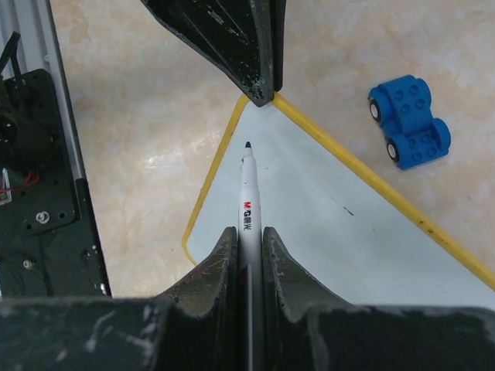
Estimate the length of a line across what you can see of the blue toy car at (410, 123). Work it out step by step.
Physical size ≈ 9.0 cm
Endpoints: (392, 81), (426, 161)
Size in pixels = √((426 - 392)² + (161 - 81)²) = 87 px
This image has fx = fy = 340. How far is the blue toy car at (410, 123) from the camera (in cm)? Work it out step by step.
Depth = focal length × physical size / size in pixels = 340 × 9.0 / 87 = 35.2 cm
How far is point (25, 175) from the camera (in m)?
0.382
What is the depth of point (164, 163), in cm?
38.6
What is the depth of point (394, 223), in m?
0.180
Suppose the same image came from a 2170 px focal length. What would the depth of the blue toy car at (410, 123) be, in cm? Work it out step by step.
Depth = focal length × physical size / size in pixels = 2170 × 9.0 / 87 = 224.5 cm
